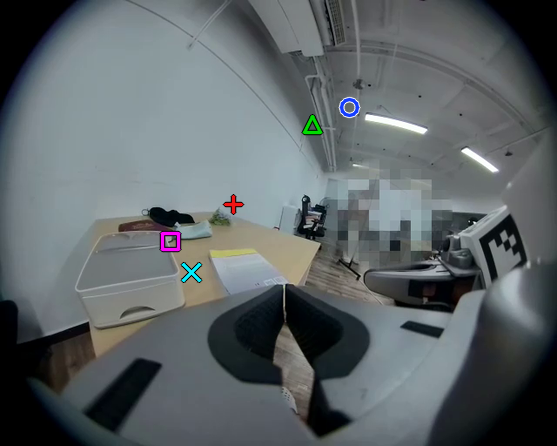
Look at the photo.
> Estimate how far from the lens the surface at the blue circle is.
2562 mm
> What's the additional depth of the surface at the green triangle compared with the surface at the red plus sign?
1544 mm
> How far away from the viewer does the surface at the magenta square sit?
439 mm
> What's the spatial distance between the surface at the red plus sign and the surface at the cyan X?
1186 mm
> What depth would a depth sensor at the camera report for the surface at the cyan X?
321 mm
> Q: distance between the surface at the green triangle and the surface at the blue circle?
1107 mm
